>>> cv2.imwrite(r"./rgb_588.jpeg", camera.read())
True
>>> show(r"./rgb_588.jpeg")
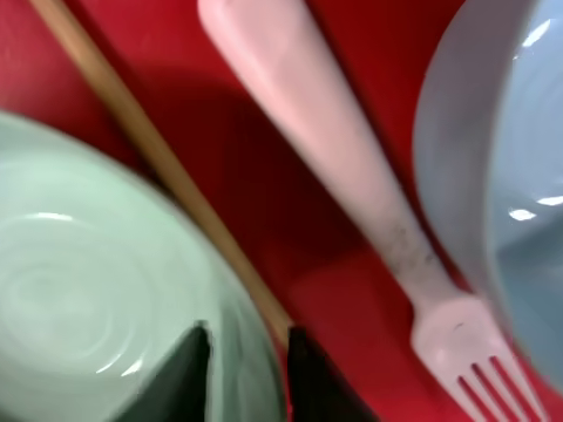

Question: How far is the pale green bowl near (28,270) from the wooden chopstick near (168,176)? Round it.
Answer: 5 cm

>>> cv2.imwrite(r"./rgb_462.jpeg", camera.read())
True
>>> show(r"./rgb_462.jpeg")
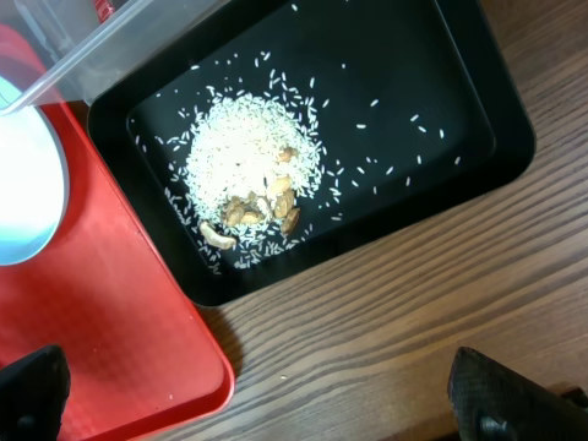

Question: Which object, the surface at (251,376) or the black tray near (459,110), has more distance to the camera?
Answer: The surface at (251,376)

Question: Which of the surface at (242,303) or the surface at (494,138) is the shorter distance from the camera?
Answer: The surface at (494,138)

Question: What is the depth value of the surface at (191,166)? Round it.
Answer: 33 cm

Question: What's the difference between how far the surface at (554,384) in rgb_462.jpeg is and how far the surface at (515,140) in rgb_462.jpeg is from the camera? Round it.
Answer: 7 cm

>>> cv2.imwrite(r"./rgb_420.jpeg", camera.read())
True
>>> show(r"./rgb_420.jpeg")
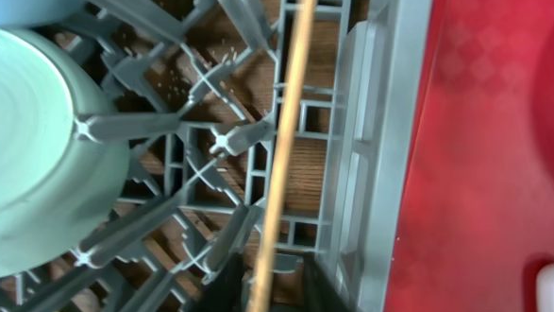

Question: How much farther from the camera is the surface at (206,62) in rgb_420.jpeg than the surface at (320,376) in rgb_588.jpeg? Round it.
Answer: 12 cm

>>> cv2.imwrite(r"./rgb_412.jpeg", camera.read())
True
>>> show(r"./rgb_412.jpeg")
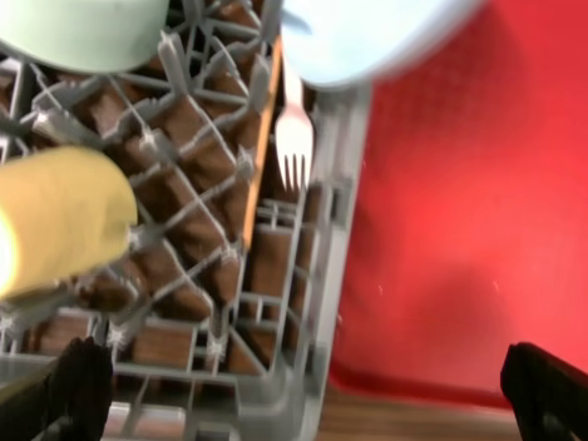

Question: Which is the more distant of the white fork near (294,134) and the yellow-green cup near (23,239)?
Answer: The white fork

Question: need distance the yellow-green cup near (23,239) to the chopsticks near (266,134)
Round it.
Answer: 16 cm

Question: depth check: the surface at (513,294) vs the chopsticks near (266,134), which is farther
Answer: The surface at (513,294)

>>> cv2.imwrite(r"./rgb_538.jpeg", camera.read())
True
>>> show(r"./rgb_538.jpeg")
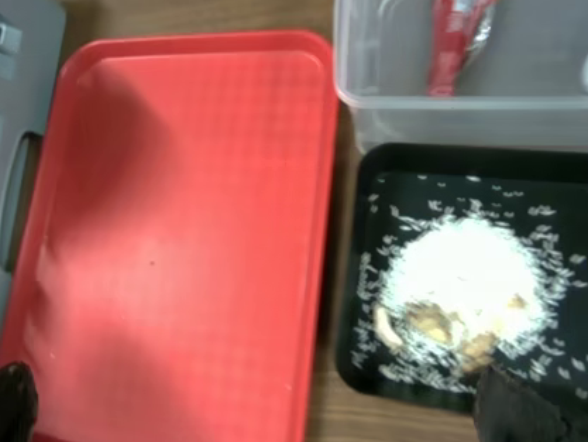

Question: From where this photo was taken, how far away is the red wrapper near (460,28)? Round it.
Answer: 38 cm

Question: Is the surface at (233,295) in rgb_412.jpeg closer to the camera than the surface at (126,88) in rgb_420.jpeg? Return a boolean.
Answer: False

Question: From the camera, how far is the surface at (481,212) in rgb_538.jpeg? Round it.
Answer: 37 cm

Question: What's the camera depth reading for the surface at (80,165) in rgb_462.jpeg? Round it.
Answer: 34 cm

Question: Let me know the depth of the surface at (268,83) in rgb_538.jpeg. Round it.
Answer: 43 cm

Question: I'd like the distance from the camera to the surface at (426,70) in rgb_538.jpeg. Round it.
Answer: 40 cm

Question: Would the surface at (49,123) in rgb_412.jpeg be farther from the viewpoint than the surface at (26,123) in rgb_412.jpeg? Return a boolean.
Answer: False

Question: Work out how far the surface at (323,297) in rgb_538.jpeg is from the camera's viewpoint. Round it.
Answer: 38 cm

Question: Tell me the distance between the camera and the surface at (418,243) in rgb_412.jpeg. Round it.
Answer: 33 cm

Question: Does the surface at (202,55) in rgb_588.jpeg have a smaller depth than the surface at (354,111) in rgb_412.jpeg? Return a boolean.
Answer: True

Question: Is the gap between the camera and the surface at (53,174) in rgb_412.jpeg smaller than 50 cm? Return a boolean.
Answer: True

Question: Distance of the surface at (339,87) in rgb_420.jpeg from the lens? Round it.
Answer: 17 cm

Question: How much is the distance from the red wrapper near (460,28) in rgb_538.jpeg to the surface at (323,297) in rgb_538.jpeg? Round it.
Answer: 24 cm

